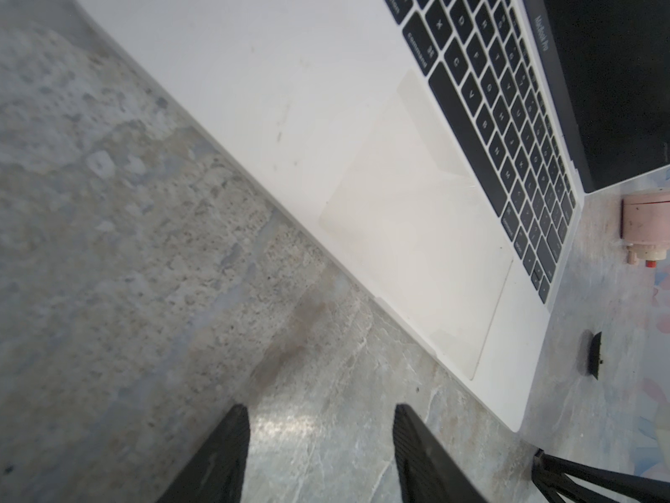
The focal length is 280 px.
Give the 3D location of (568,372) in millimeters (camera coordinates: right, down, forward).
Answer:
(227, 110, 283)

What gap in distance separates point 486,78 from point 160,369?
20.5 cm

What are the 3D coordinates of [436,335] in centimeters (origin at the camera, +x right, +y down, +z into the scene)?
(5.2, 4.1, 14.8)

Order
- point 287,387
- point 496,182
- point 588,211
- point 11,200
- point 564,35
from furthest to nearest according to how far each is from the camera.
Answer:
point 588,211, point 564,35, point 496,182, point 287,387, point 11,200

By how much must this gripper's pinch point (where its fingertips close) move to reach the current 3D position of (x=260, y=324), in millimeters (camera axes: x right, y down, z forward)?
(-22, -28, 2)

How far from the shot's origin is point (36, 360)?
64mm

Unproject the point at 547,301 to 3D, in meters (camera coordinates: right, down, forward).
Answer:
(0.167, 0.037, 0.229)

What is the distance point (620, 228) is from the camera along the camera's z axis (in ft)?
1.269

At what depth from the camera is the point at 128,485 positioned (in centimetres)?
7.4

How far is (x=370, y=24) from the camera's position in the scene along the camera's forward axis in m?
0.115

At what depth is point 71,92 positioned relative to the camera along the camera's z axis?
6.7cm

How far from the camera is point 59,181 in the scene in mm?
66

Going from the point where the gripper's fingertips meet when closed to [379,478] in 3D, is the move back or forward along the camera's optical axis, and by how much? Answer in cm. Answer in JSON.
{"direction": "forward", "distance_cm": 3.7}

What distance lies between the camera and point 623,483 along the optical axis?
8.73 inches

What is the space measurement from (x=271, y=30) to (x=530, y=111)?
19.0 centimetres

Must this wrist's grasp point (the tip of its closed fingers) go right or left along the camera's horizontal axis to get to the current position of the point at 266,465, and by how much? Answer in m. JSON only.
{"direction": "left", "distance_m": 0.020}

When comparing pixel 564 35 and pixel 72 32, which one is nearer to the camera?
pixel 72 32

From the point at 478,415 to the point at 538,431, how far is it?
0.107 meters

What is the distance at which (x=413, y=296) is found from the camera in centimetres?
13.6

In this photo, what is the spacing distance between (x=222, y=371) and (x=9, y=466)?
49mm

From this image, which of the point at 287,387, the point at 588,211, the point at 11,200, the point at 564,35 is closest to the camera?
the point at 11,200

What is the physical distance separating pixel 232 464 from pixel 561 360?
0.314 metres

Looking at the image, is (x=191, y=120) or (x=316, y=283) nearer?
(x=191, y=120)

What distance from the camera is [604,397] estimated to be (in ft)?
1.192

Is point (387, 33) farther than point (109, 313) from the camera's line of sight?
Yes

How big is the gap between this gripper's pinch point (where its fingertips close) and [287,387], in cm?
1.7

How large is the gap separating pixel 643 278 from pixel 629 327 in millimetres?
101
